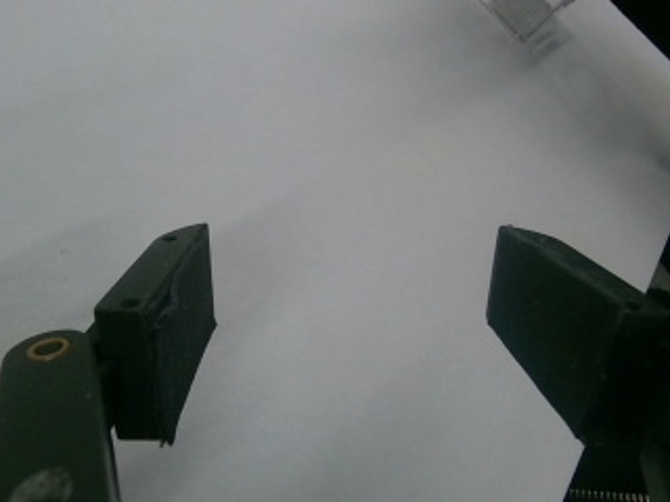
the depth at point (210,473) (centimeters)? -> About 13.0 centimeters.
From the viewpoint of this shot, is point (40,107) under 6 centimeters away? -> no
How far apart, point to point, are point (436,400) and point (637,254) (centimeters)? -> ~20.0 centimeters
